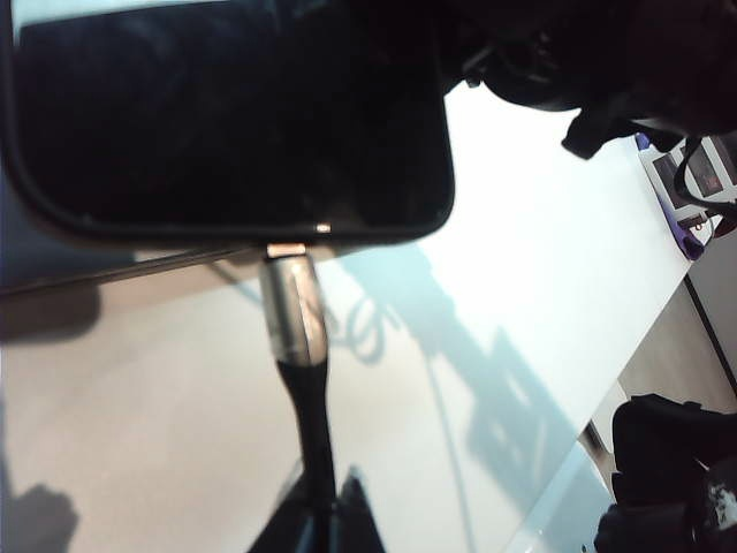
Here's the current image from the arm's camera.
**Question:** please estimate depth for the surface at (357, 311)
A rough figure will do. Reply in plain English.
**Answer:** Measured from the camera, the surface at (357, 311) is 0.27 m away.

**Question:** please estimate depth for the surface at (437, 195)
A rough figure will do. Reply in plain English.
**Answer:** Measured from the camera, the surface at (437, 195) is 0.10 m away.

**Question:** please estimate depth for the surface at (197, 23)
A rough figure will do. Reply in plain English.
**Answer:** Measured from the camera, the surface at (197, 23) is 0.08 m away.

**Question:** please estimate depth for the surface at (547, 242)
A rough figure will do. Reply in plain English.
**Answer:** Measured from the camera, the surface at (547, 242) is 0.50 m away.

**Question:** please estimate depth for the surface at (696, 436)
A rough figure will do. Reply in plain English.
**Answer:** Measured from the camera, the surface at (696, 436) is 1.15 m away.

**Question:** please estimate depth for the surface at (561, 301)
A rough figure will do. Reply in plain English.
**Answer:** Measured from the camera, the surface at (561, 301) is 0.47 m away.

